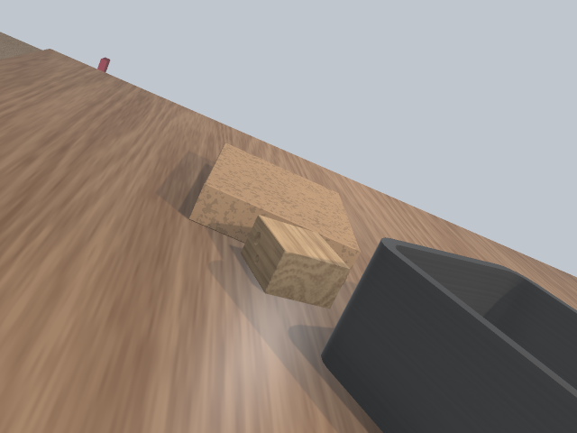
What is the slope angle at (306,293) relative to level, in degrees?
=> Approximately 90°
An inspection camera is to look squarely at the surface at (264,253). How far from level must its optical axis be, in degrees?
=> Approximately 0°
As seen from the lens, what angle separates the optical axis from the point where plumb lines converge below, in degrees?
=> Approximately 75°
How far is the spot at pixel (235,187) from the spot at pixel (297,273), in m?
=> Approximately 0.12m
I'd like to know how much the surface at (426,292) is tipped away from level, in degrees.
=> Approximately 90°
